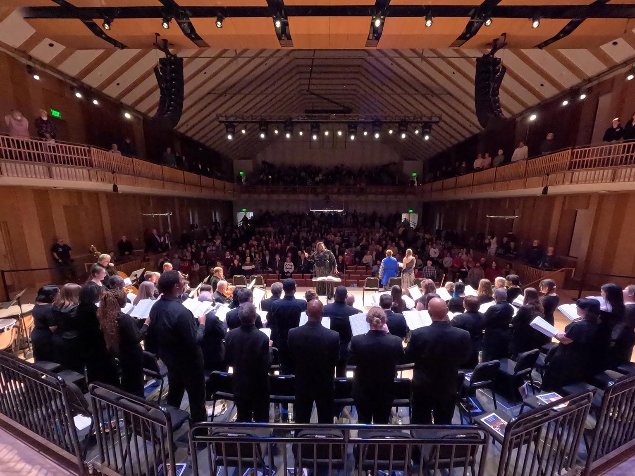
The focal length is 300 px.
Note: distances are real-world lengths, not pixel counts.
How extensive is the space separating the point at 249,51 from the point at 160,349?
11.8 metres

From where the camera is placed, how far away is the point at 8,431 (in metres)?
3.60

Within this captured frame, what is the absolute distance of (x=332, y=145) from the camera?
22.9 m

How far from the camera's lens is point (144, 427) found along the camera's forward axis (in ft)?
9.71

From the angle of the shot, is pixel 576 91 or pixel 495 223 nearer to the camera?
pixel 576 91

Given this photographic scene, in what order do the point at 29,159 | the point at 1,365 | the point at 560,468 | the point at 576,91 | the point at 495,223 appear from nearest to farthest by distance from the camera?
the point at 560,468 < the point at 1,365 < the point at 29,159 < the point at 576,91 < the point at 495,223

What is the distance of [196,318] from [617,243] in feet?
36.3

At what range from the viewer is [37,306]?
3.52 meters

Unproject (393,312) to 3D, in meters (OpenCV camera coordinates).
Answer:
(1.07, 1.04, 4.08)

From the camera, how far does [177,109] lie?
6718mm

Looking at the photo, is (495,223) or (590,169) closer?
(590,169)

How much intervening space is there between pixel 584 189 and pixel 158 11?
1095cm

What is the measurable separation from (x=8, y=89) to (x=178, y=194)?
20.7 ft

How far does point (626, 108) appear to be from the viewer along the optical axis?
7701mm

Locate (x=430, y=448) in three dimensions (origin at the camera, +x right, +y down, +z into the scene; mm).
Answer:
(973, 1794, 2486)

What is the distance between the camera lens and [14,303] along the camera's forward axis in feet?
18.8

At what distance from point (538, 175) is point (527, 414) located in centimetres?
882

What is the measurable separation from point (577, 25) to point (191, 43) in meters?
8.62

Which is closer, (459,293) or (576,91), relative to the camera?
(459,293)

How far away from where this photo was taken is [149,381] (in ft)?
14.4

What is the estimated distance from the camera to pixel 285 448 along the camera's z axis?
227 centimetres

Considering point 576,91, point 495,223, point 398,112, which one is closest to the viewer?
point 576,91

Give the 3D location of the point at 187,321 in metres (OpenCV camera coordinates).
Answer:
(-1.17, 0.76, 2.83)
